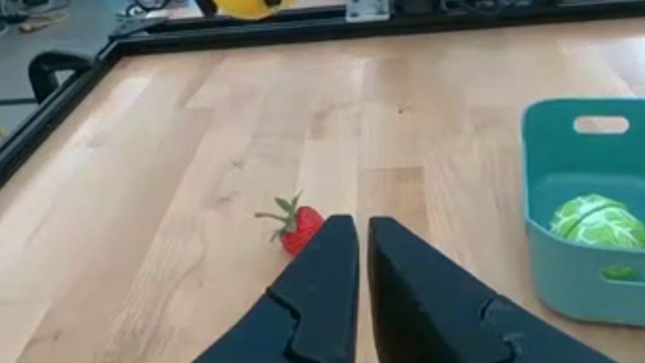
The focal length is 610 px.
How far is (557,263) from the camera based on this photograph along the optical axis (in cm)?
30.9

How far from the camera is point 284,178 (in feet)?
1.544

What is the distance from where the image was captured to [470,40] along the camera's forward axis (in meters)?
0.658

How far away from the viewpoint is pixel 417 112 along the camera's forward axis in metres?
0.536

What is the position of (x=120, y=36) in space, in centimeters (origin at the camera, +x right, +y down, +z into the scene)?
(-25.2, -18.0, 74.7)

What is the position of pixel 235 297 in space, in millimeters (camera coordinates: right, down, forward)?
(-52, 69, 368)

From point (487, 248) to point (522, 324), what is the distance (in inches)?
12.67

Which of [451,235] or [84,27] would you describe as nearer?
[451,235]

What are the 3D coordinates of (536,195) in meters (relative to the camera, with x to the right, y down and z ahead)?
(0.142, 0.009, 0.411)

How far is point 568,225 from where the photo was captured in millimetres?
330

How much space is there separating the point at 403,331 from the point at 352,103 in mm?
489

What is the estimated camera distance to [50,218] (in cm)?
45.9

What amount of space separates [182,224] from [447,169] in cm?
19.7

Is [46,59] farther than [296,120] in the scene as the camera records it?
Yes

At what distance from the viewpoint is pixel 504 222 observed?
398 millimetres

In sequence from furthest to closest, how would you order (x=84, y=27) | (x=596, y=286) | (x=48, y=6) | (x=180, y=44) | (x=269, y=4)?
(x=48, y=6) → (x=84, y=27) → (x=180, y=44) → (x=269, y=4) → (x=596, y=286)

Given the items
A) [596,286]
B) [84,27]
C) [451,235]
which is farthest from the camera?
[84,27]

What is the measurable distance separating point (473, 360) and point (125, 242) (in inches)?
15.51

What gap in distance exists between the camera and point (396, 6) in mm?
694

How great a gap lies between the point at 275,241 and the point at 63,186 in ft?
0.663

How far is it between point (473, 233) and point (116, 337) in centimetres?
22.4

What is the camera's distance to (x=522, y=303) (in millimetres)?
339

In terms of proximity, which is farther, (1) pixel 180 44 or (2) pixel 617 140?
(1) pixel 180 44
